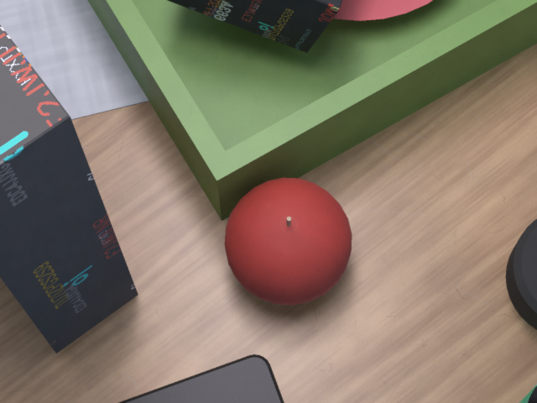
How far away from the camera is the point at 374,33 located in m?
0.868

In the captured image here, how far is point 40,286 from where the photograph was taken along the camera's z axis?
690 mm

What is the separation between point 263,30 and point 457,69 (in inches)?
4.65

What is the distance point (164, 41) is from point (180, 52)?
13mm

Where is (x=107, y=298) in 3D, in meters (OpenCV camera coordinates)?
(-0.091, 0.055, 0.783)

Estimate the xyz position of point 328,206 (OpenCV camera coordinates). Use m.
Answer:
(0.034, 0.003, 0.774)

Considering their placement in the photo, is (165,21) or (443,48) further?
(165,21)

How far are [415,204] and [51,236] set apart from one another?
0.272m

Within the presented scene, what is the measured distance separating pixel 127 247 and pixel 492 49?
24.9 centimetres

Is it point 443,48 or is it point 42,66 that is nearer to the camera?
point 443,48

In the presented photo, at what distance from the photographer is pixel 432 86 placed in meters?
0.827

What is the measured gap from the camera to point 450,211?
0.835 metres

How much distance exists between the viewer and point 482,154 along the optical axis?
0.846 metres

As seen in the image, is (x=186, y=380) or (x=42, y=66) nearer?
(x=186, y=380)

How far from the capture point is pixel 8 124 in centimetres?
54.3

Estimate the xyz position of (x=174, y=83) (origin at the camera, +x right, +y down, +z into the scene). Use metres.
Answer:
(-0.053, -0.067, 0.780)

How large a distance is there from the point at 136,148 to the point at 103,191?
0.034m

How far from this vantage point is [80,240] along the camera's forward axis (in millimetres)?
673

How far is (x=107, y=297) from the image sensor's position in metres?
0.781

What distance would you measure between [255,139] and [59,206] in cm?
17.9

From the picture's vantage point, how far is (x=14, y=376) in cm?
80.5
